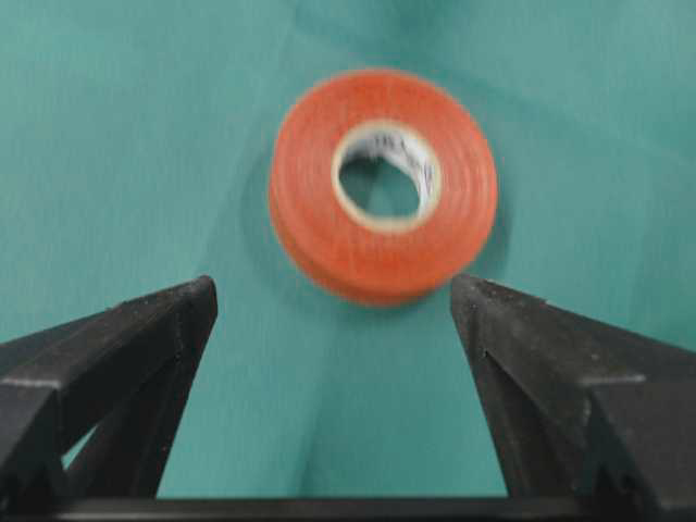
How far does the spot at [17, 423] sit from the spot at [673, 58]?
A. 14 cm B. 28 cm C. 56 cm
B. 28 cm
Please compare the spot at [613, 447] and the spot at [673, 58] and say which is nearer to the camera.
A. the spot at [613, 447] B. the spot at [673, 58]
A. the spot at [613, 447]
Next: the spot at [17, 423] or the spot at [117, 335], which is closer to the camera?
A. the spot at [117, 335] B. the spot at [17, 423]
B. the spot at [17, 423]
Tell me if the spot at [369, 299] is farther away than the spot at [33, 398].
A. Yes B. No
A. Yes
